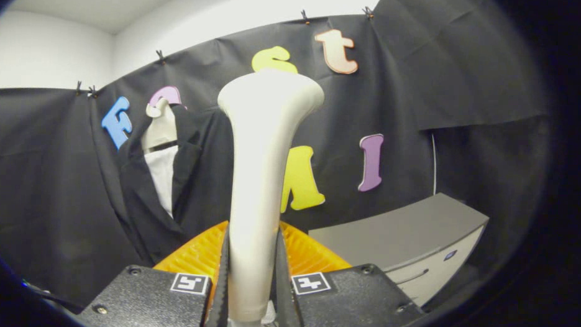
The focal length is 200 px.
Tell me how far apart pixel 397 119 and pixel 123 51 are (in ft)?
7.37

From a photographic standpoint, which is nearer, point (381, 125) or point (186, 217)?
point (186, 217)

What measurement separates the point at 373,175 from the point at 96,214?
1.45m

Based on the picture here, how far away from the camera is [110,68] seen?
1115mm

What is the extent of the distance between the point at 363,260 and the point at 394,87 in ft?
2.65

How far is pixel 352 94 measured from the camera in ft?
2.62

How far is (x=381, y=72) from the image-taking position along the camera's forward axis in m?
0.77

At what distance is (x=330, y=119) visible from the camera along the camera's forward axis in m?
0.81

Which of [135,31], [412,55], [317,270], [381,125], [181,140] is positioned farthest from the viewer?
[135,31]

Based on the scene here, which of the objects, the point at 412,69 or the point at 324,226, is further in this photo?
the point at 324,226

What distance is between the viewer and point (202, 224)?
1.359 feet

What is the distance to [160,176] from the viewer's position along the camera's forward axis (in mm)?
418

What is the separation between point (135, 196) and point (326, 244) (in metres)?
0.55

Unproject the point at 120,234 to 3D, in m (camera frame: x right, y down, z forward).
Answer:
(-0.951, 0.530, 0.783)

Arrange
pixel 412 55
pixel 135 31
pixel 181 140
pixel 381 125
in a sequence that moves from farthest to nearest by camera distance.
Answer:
pixel 135 31 → pixel 381 125 → pixel 412 55 → pixel 181 140

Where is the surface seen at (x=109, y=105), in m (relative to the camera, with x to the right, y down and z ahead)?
(-1.045, -0.365, 0.760)

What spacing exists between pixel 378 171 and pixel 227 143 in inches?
27.49

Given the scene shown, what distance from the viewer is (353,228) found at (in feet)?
1.87

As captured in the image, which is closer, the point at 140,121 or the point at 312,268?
the point at 312,268

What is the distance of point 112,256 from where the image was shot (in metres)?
0.66

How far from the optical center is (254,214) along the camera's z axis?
0.381 feet

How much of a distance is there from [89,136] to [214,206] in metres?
1.06

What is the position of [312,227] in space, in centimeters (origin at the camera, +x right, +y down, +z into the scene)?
(11.0, 34.1, 88.3)
